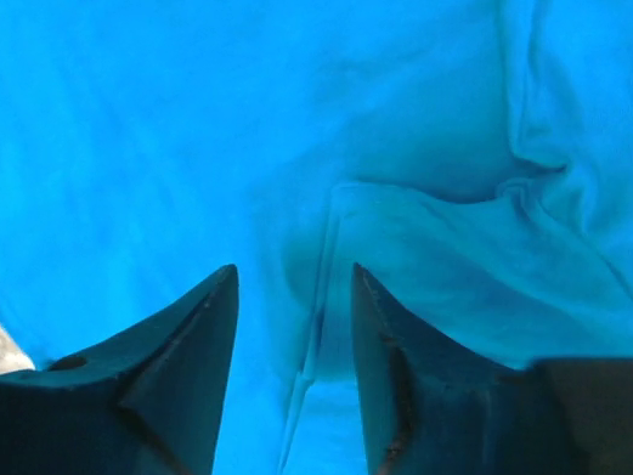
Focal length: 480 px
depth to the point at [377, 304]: 11.1 cm
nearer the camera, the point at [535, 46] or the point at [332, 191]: the point at [535, 46]
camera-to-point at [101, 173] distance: 17.2 cm
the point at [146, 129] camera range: 16.0 cm
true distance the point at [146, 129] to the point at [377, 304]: 10.2 cm
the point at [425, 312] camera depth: 17.3 cm
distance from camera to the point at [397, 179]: 15.2 cm
